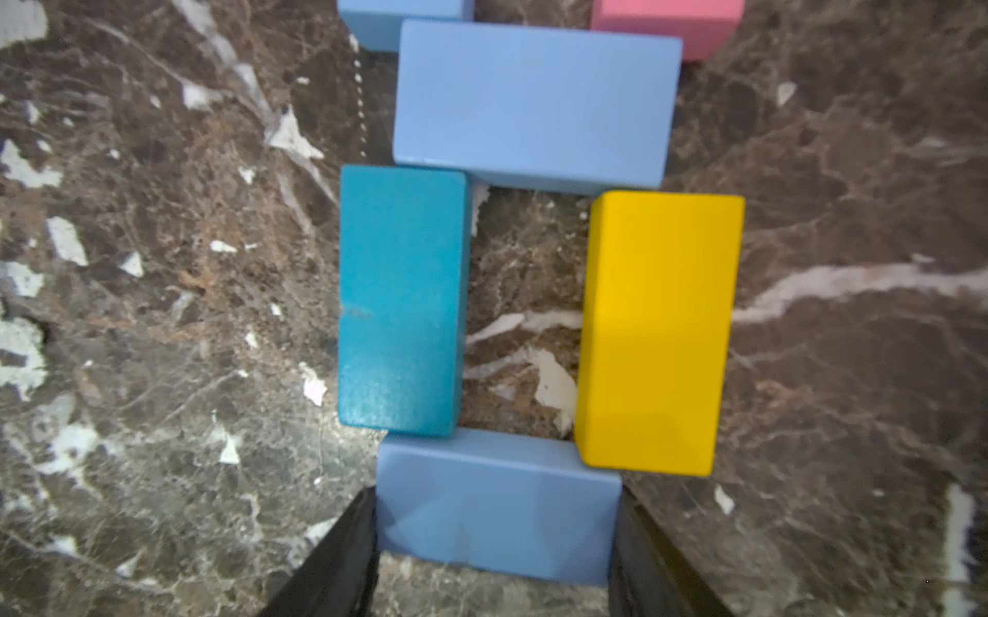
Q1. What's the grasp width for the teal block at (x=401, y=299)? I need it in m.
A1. 0.031m

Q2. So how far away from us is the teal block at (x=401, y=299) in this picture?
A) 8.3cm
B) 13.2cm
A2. A

